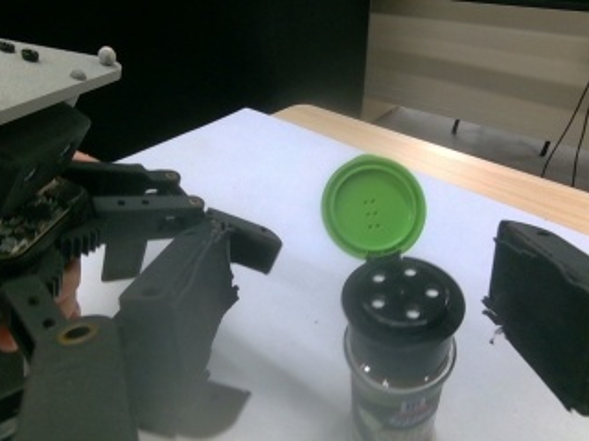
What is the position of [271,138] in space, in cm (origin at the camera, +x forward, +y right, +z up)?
(47.4, -2.6, 9.6)

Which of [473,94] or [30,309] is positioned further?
[473,94]

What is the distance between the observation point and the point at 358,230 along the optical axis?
0.508ft

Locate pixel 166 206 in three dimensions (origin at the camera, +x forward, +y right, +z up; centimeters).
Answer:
(18.6, -5.7, 0.6)

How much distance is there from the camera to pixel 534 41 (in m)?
1.166

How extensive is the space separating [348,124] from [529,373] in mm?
396

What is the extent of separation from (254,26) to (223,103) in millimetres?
192

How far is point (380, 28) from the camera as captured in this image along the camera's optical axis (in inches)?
57.87

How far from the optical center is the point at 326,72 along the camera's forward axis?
1184 millimetres

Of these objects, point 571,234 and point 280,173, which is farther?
point 280,173

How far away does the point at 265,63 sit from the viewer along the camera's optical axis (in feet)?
3.286

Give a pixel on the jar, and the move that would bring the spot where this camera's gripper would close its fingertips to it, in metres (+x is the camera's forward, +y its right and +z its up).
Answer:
(402, 366), offset (0.017, 0.018, -0.042)

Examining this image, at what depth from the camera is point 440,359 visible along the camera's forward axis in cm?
13.0

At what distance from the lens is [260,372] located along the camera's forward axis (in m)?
0.231

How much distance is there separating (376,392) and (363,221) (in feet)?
0.207

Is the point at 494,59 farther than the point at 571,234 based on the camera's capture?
Yes

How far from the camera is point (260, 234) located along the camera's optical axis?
0.194m

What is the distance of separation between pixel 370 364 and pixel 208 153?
363 millimetres
